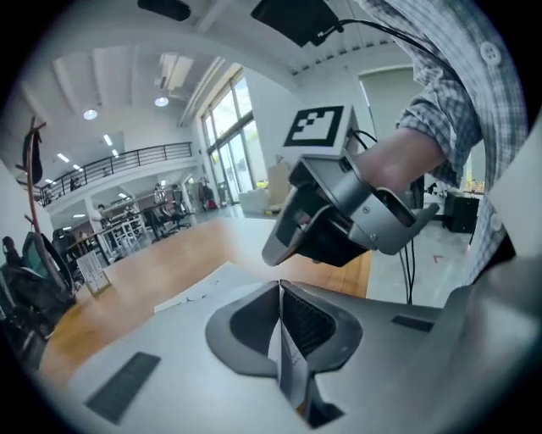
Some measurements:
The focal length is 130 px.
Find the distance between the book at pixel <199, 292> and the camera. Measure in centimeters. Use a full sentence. The distance from the camera to the book at pixel <199, 292> is 20.7 cm.
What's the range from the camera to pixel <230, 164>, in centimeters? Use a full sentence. The z-distance from the camera to pixel <230, 164> is 397.7 cm.
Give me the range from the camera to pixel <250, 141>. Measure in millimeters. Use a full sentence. Pixel <250, 141> lies at roughly 3273 mm from the camera.
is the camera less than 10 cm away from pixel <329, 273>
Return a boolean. false
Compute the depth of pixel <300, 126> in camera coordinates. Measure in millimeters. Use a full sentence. The z-distance from the camera to pixel <300, 126> is 119 mm.
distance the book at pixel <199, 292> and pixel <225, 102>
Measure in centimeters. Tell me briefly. Straight-line distance, the book at pixel <199, 292> to pixel <225, 102>: 505.3 cm.
